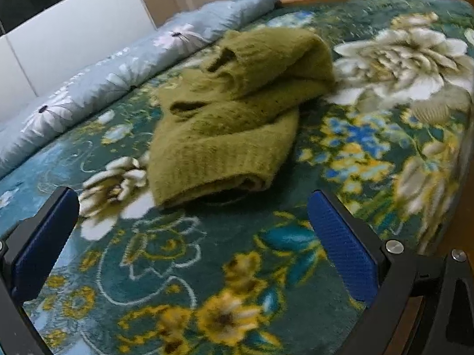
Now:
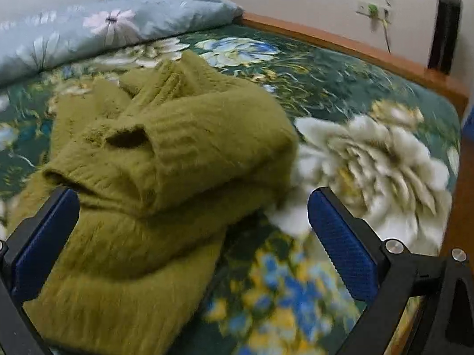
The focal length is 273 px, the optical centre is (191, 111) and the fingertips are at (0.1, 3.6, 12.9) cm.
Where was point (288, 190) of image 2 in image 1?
[335, 84]
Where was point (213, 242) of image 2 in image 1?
[290, 112]
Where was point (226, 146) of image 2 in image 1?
[275, 47]
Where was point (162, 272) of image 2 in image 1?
[261, 127]
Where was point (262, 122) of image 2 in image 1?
[295, 35]
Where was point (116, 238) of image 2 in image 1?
[228, 112]
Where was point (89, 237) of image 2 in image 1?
[210, 114]
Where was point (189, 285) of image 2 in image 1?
[280, 131]
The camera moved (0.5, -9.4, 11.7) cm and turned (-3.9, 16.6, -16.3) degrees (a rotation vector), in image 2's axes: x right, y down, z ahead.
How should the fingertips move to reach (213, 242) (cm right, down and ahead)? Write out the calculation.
Same point in image 1: (290, 112)
Lens distortion: too large to triangulate
Depth ≈ 17.9 cm
Right of the camera ≈ 1.5 cm
Down from the camera ≈ 9.4 cm
Offset = (right, down, depth) - fingertips = (1.5, 9.4, 17.9) - (0.1, 3.6, 12.9) = (1.4, 5.8, 5.0) cm
Between the fingers? no
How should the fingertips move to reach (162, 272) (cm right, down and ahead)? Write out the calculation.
Same point in image 1: (261, 127)
Lens distortion: too large to triangulate
Depth ≈ 14.5 cm
Right of the camera ≈ -1.8 cm
Down from the camera ≈ 9.9 cm
Offset = (right, down, depth) - fingertips = (-1.8, 9.9, 14.5) - (0.1, 3.6, 12.9) = (-1.9, 6.3, 1.6) cm
Between the fingers? no
